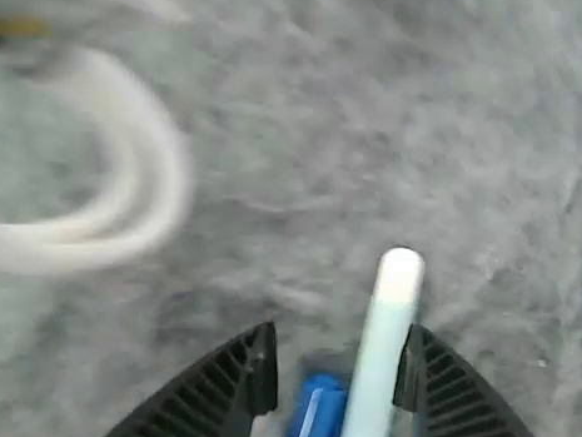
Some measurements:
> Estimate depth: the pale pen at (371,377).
~0.157 m
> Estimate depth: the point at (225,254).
~0.172 m
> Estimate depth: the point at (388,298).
~0.158 m
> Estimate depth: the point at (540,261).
~0.159 m
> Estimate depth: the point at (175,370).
~0.170 m
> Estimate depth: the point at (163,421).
~0.099 m
